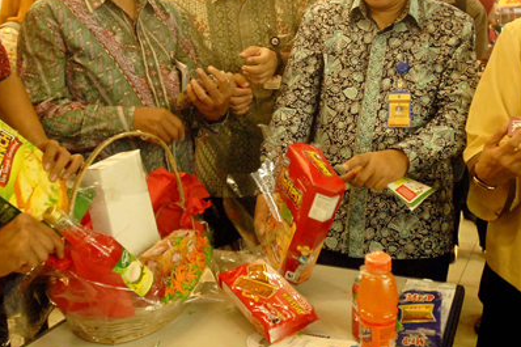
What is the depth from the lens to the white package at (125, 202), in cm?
123.0
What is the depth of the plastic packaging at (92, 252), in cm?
107.0
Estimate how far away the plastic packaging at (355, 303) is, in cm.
116.5
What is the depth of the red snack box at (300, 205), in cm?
129.7
